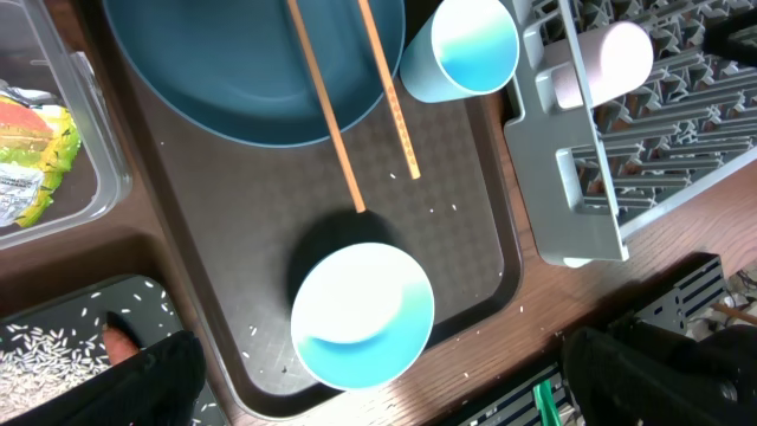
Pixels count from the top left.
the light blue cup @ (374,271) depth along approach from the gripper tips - 21 centimeters.
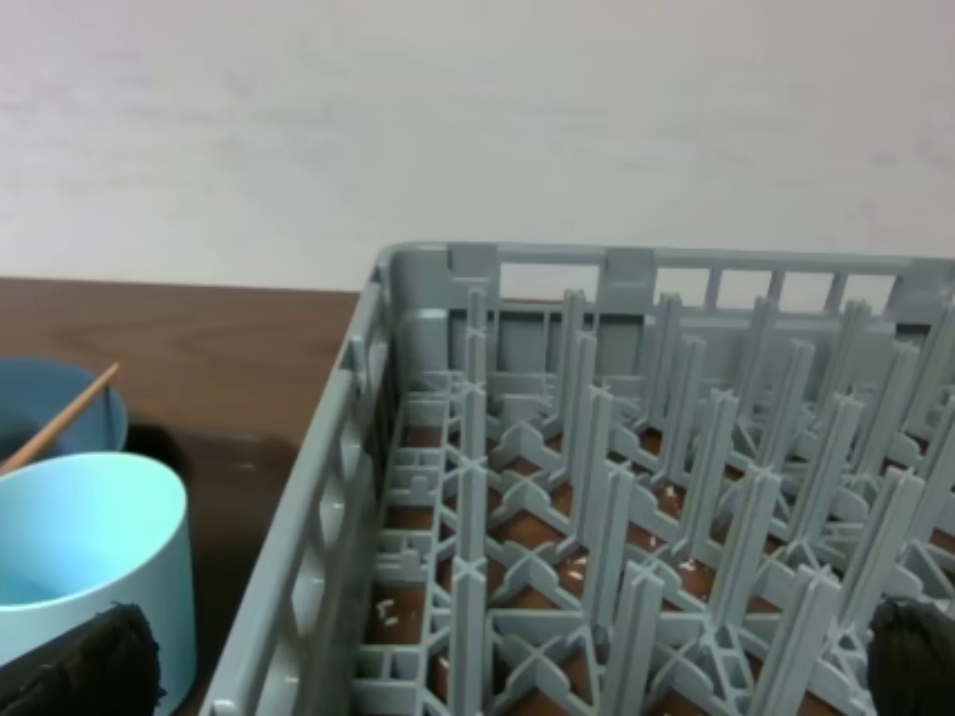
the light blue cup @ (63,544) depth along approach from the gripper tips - 14 centimeters.
